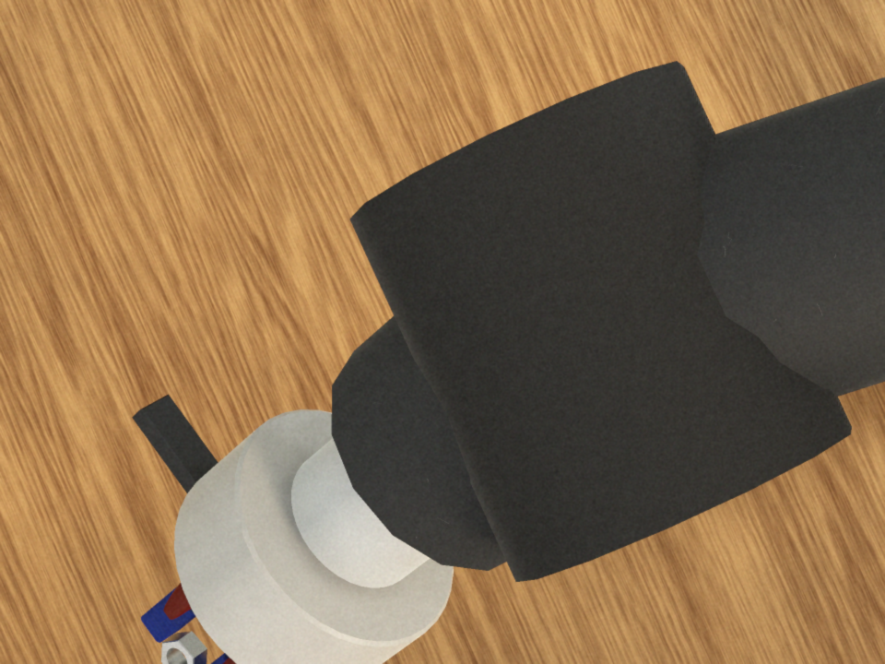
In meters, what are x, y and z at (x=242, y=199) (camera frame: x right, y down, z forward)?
(-0.093, -0.062, 1.053)

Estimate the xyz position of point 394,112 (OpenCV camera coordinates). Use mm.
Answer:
(-23, -102, 1055)

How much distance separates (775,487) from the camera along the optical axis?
1048 mm

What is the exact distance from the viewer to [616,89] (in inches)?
21.14

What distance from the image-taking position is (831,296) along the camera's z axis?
534 millimetres

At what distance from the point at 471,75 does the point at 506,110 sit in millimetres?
23

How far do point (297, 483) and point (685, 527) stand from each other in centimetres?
44.3

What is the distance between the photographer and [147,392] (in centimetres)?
104.9

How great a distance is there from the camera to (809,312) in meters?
0.535

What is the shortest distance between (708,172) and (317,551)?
16.1 centimetres

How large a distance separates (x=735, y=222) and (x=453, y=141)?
0.525 meters

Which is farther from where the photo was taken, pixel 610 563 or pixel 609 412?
pixel 610 563

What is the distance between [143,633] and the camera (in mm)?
1044

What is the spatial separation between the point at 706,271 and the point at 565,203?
38 millimetres

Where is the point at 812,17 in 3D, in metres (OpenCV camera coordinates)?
(0.173, -0.147, 1.057)

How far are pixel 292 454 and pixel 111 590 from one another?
16.61 inches

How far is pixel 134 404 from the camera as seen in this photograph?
1.049 m

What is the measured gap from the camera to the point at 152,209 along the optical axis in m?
1.053

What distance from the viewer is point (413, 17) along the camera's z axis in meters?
1.057

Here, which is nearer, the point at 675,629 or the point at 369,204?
the point at 369,204
